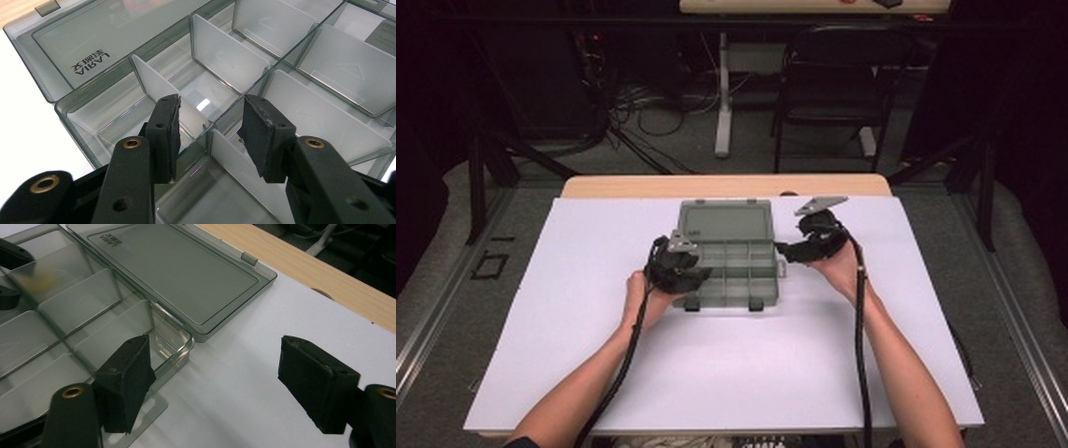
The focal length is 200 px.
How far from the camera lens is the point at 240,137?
126 mm

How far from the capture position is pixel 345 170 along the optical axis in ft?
0.17

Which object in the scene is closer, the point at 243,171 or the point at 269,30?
the point at 243,171

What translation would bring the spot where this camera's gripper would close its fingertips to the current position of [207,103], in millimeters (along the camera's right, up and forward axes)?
(-3, 8, 36)

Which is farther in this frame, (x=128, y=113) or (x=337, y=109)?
(x=128, y=113)

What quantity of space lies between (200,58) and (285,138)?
0.11m

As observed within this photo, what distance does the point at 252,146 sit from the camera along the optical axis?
0.08 meters

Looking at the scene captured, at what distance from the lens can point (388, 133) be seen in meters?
0.13

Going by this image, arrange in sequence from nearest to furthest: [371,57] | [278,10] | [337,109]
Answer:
[337,109] → [371,57] → [278,10]

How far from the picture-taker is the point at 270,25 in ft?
0.50

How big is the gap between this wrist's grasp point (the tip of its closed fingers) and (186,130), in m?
0.03

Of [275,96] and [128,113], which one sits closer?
[275,96]

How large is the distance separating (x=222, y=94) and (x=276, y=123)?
0.282ft

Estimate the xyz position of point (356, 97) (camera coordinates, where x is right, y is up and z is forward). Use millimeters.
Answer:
(109, 10, 139)

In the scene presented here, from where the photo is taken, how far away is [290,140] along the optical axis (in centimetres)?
6.6

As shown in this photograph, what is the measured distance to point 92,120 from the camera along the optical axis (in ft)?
0.47

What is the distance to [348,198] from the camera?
4.2cm

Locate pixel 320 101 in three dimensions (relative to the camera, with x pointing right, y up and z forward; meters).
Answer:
(0.060, 0.005, 0.100)

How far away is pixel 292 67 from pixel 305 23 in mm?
32

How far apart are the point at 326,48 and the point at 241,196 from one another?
0.11 m

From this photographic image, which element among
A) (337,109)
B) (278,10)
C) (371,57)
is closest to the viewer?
(337,109)

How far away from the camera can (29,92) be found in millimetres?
159

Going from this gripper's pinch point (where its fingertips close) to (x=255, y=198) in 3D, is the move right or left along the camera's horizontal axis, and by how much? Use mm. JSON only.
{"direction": "right", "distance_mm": 23}

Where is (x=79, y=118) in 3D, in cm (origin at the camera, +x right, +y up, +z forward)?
(-8.5, -0.5, 14.6)

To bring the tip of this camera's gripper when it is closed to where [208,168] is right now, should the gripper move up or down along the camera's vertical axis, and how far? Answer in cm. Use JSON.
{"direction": "down", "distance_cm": 3.3}

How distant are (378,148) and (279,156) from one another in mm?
60
